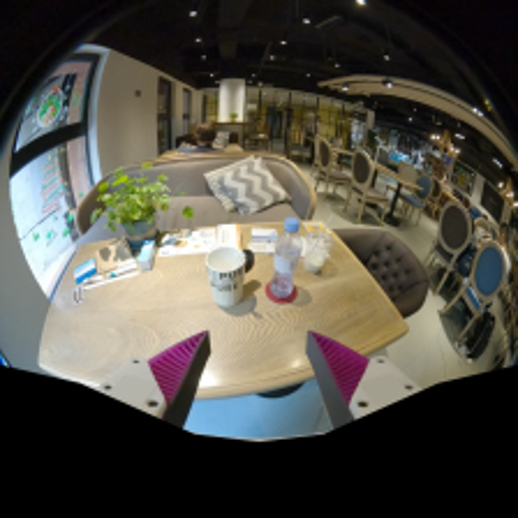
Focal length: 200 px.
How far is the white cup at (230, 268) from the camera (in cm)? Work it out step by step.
Real span ≈ 14.3 cm
Opposite edges: (230, 248), (230, 306)
Apparent span = 306 - 248 = 58 px
Depth = focal length * real span / apparent span = 200 * 14.3 / 58 = 49.3 cm
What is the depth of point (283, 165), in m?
1.543
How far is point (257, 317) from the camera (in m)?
0.484
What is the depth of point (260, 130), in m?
5.278
